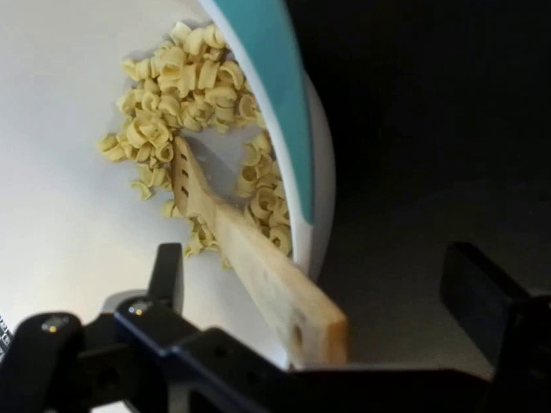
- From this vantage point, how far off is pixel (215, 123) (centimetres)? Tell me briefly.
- Pixel (215, 123) appears at a camera distance of 34.8 centimeters.
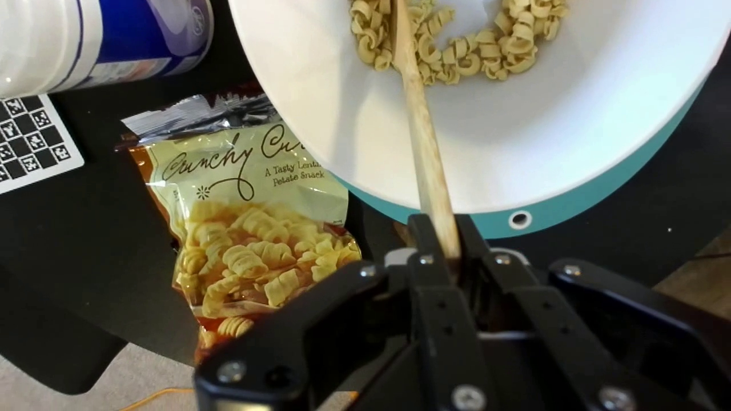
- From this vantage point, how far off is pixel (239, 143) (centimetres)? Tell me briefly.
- Pixel (239, 143) appears at a camera distance of 37.8 centimeters.
